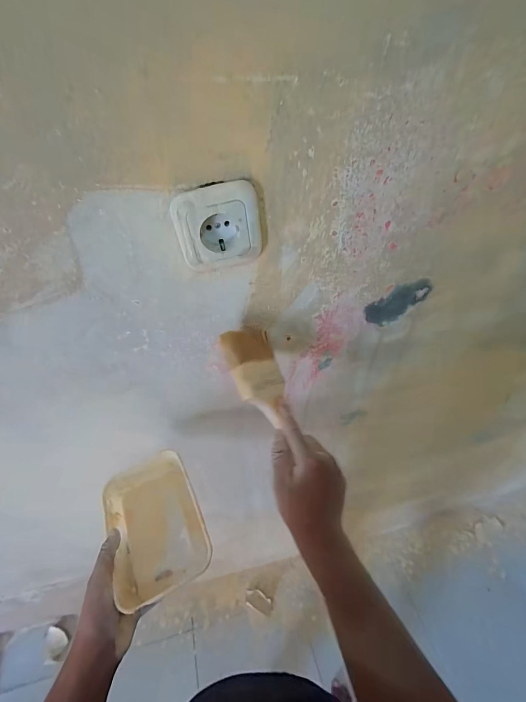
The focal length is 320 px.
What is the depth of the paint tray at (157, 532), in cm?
43.3
